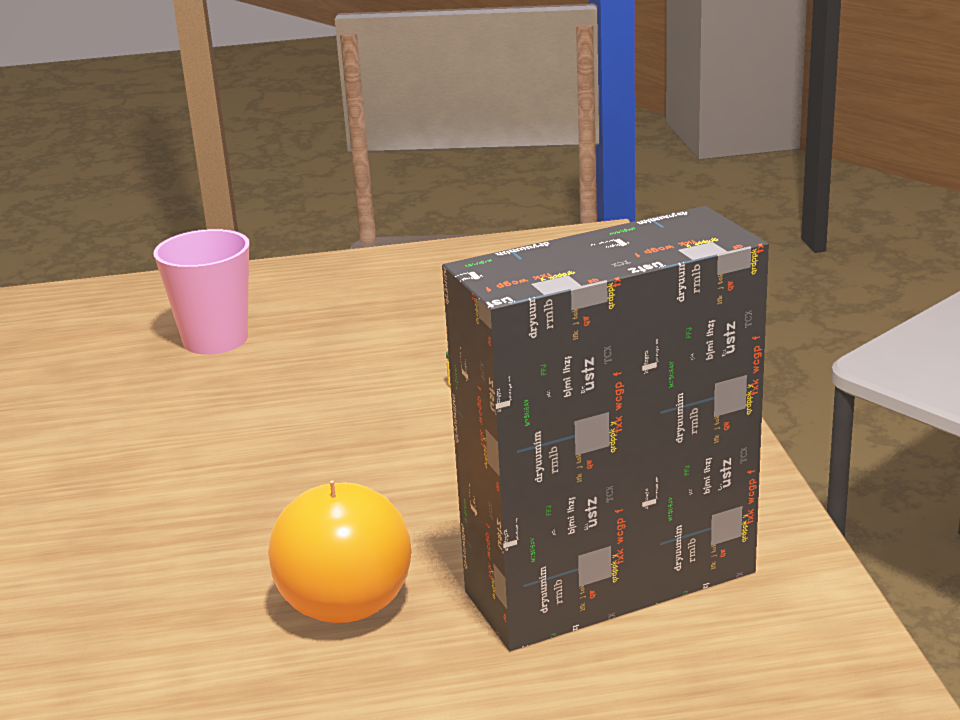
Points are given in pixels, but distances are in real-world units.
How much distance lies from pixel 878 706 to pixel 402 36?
5.817ft

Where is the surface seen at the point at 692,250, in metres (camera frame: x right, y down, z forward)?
(0.113, -0.058, 0.780)

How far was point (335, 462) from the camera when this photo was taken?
1.023m

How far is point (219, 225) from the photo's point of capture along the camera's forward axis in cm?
281.7

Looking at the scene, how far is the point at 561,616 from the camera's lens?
833 millimetres

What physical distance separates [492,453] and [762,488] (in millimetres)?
262

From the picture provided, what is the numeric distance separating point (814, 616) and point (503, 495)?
204 millimetres

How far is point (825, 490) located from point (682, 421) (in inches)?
73.53

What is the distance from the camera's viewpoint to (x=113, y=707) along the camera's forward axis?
2.638ft

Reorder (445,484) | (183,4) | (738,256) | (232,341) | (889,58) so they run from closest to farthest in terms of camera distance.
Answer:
(738,256) → (445,484) → (232,341) → (183,4) → (889,58)

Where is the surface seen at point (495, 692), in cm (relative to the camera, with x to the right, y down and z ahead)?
(0.8, 18.1, 79.8)

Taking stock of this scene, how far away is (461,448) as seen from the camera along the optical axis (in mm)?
823

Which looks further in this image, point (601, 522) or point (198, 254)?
point (198, 254)

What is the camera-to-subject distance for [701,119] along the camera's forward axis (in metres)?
4.080

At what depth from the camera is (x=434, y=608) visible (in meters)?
0.868

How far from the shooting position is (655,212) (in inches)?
149.79

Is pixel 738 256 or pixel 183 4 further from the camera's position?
pixel 183 4
